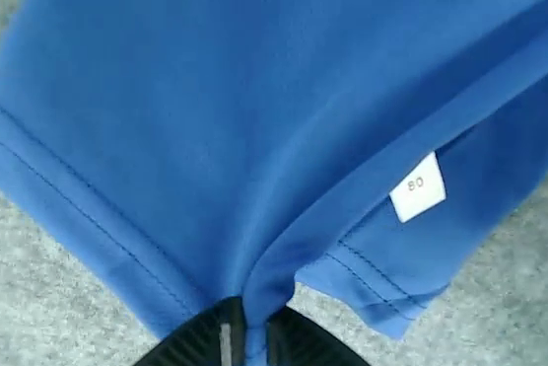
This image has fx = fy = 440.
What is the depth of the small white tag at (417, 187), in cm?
14.1
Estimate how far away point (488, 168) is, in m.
0.149
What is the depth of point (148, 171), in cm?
13.9
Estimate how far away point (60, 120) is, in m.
0.132
